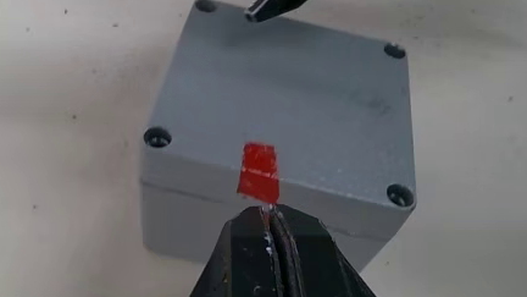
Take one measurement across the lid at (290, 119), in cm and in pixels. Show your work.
Physical size ≈ 7.4 cm
Edge pixels: (163, 88), (413, 149)
Size in the image = √((413 − 163)² + (149 − 88)²) = 257 px
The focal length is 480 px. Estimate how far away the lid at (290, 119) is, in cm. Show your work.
Depth = focal length × physical size ÷ size in the image = 480 × 7.4 ÷ 257 = 13.8 cm
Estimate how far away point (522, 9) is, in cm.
30.5
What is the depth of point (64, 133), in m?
0.190
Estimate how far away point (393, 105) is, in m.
0.149
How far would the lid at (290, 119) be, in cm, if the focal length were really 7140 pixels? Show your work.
Depth = focal length × physical size ÷ size in the image = 7140 × 7.4 ÷ 257 = 205.6 cm
